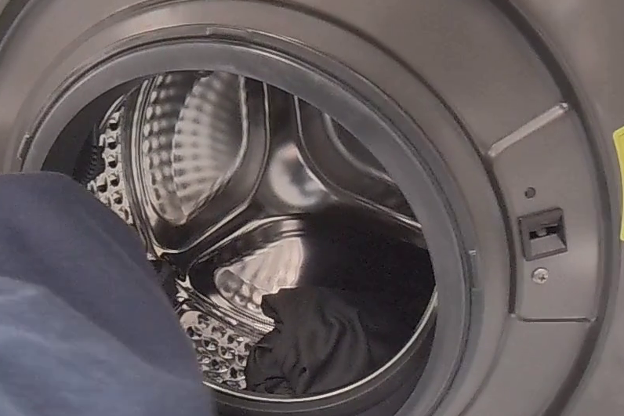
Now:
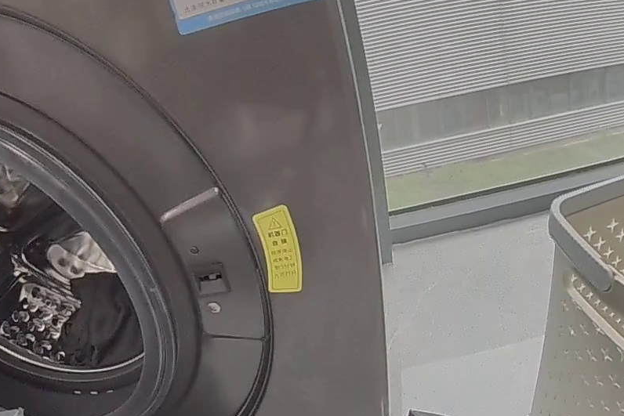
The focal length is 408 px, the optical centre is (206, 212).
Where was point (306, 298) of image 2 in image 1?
out of view
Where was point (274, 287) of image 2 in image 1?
out of view
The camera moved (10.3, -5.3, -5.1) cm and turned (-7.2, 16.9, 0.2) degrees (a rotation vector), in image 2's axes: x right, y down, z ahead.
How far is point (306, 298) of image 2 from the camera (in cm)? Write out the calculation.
In image 1: out of view, so can't triangulate
Depth: about 23.3 cm
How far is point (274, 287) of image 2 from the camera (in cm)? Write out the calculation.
In image 1: out of view, so can't triangulate
Depth: about 23.3 cm
